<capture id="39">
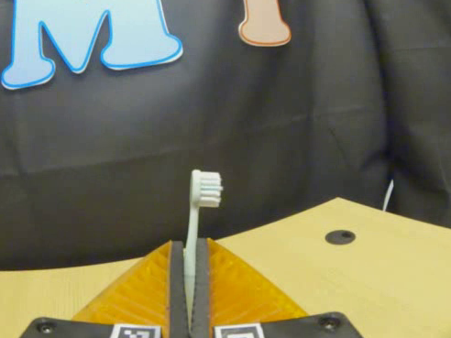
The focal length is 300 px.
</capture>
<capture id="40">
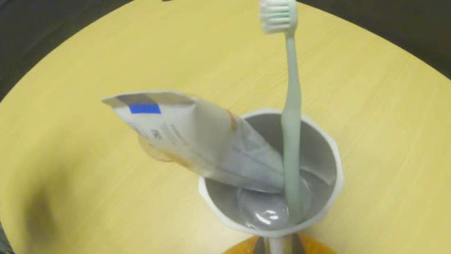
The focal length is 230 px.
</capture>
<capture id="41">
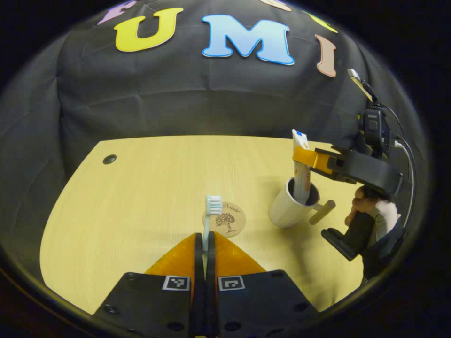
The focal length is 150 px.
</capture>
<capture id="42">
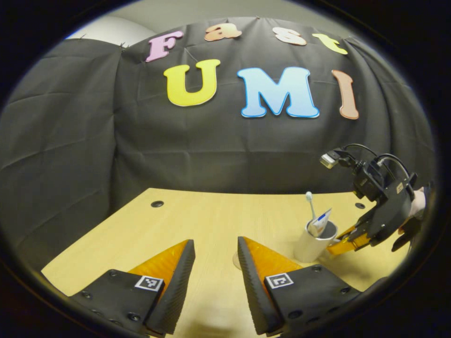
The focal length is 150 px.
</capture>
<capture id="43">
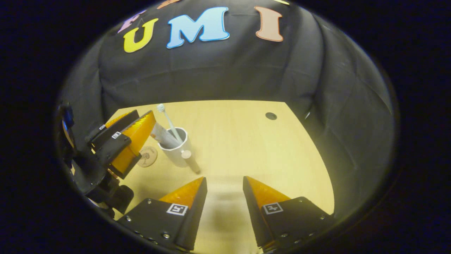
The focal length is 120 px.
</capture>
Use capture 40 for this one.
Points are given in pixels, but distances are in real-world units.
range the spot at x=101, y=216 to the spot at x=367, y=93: 0.34 m
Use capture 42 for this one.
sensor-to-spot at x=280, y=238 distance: 0.38 m
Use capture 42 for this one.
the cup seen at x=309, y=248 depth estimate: 0.26 m
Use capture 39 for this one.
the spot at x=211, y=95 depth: 0.68 m
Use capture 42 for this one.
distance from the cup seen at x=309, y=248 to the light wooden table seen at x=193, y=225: 0.35 m
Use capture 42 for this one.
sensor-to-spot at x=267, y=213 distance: 0.52 m
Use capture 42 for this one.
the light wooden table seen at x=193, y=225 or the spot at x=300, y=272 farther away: The light wooden table seen at x=193, y=225
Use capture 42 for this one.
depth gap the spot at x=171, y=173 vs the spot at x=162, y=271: 0.78 m
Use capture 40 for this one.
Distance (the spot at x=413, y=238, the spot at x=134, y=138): 0.31 m
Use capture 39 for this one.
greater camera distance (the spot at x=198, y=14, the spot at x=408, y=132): The spot at x=408, y=132
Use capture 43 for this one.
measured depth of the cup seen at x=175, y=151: 0.24 m
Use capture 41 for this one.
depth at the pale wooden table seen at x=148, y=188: 0.37 m
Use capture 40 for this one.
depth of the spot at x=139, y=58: 0.32 m
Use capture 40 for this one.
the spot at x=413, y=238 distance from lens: 0.14 m
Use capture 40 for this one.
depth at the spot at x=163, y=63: 0.30 m
